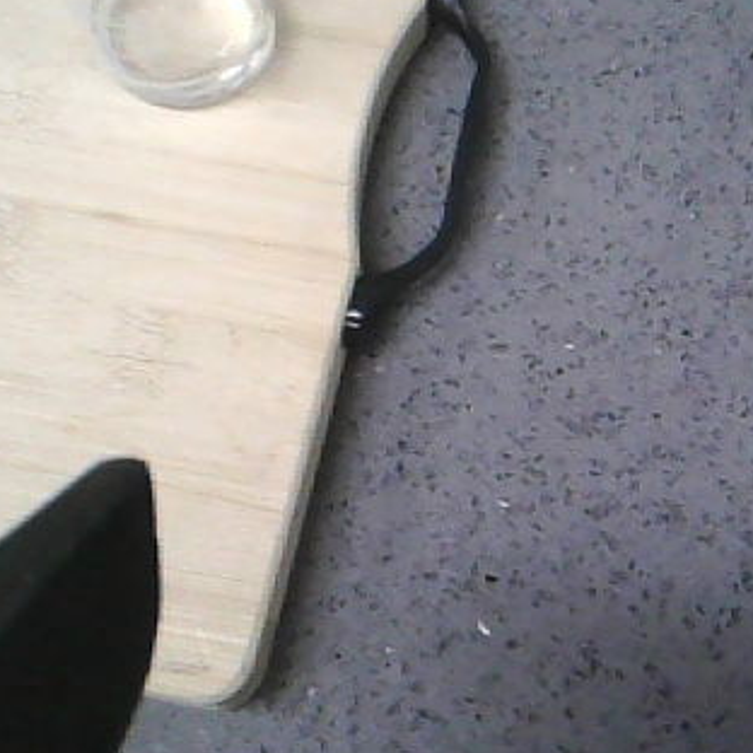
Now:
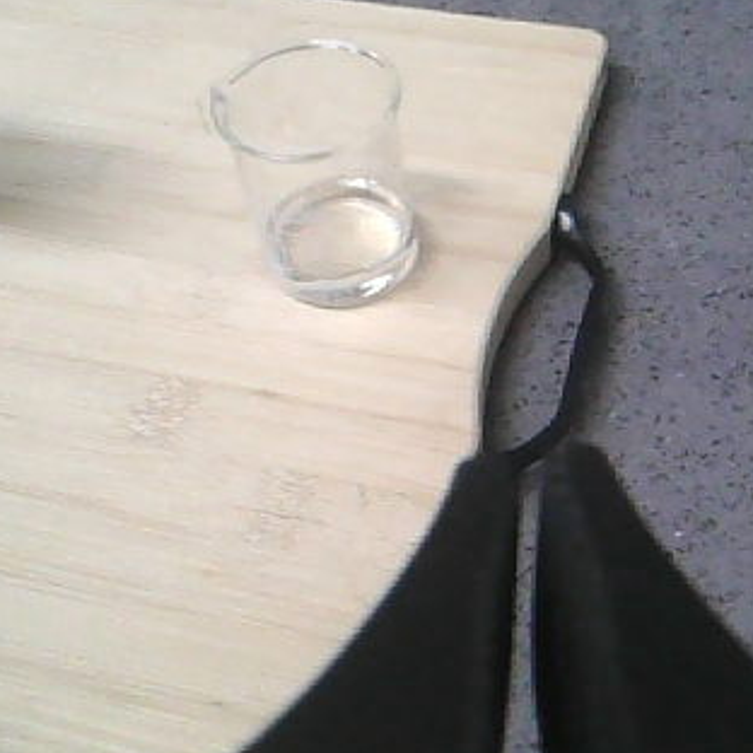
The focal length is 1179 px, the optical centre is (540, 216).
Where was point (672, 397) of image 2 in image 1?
[562, 195]
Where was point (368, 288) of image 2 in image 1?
[219, 83]
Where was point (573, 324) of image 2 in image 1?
[455, 112]
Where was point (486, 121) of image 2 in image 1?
out of view
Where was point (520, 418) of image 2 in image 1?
[400, 224]
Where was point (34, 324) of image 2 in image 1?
out of view
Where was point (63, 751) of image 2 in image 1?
out of view
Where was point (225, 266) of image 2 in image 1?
[47, 54]
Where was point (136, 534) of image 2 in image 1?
out of view
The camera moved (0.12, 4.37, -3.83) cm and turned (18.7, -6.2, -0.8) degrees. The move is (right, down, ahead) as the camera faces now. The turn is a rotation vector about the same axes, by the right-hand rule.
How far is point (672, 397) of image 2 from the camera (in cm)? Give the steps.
In image 1: (562, 195)
Lens distortion: small
With the camera's turn undone = (562, 195) rotated by (-18.7, 6.2, 0.8) degrees = (693, 595)
Disparity in y = 595 - 397 = 198 px
Pixels from centre = 595 - 216 = 379 px
Depth = (focal length * move down - pixels from centre * move ahead) / disparity = (1179 * 4.37 - 379 * (-3.83)) / 198 = (5152.23 - (-1451.57)) / 198 = 6603.8 / 198 = 33.4 cm
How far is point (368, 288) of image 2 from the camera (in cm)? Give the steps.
In image 1: (219, 83)
Lens distortion: small
With the camera's turn undone = (219, 83) rotated by (-18.7, 6.2, 0.8) degrees = (349, 468)
Disparity in y = 468 - 288 = 180 px
Pixels from centre = 468 - 216 = 252 px
Depth = (focal length * move down - pixels from centre * move ahead) / disparity = (1179 * 4.37 - 252 * (-3.83)) / 180 = (5152.23 - (-965.16)) / 180 = 6117.39 / 180 = 34.0 cm
